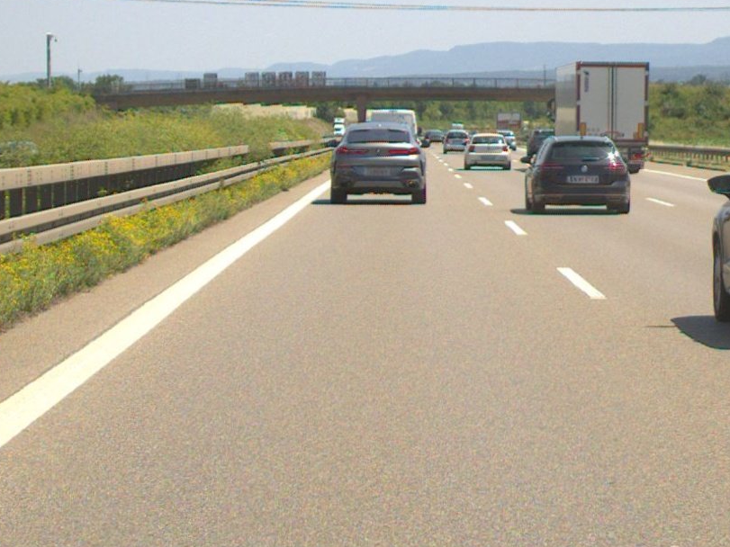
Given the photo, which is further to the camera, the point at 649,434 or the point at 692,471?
the point at 649,434

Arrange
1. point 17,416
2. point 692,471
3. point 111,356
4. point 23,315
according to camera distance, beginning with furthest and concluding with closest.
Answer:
point 23,315, point 111,356, point 17,416, point 692,471

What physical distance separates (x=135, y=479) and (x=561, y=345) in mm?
9152

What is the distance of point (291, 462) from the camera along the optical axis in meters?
14.6

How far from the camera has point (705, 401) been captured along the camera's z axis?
18.1 m

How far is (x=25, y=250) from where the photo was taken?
25543 millimetres

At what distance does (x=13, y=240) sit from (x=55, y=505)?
11.9m

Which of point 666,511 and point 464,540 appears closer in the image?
point 464,540

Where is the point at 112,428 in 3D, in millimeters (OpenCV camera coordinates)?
(-1322, 809, 16213)

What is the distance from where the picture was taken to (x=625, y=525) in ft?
40.4

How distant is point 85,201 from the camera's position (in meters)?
34.0

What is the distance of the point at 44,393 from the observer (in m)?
18.2

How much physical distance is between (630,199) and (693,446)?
39229mm

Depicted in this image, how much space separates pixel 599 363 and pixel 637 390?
208cm

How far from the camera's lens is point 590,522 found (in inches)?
485

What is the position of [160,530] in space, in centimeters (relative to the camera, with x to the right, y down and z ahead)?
(-80, 100, 1214)

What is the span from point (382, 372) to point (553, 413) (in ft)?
10.1

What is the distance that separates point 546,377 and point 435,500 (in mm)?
6604

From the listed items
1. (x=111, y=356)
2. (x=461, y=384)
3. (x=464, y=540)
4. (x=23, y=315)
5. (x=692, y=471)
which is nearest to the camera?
(x=464, y=540)

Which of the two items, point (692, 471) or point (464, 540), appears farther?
point (692, 471)

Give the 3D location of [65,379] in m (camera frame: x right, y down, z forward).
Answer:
(-1.85, 0.65, 19.11)

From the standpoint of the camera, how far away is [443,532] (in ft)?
39.9

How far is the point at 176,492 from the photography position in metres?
13.4
